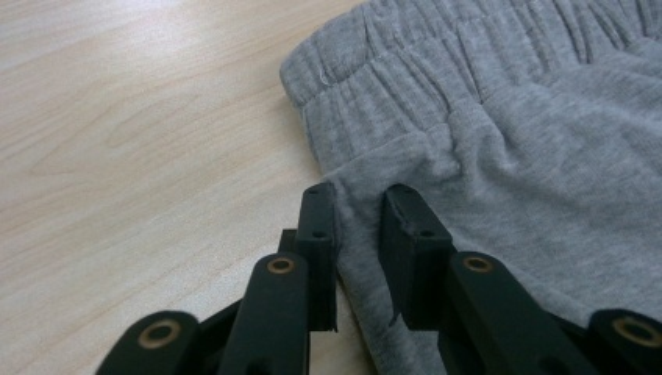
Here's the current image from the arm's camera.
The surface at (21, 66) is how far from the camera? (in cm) 13.7 cm
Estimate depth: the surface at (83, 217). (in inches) 4.6 in
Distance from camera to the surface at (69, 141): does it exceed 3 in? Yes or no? yes
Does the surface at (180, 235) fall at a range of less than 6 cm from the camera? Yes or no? no
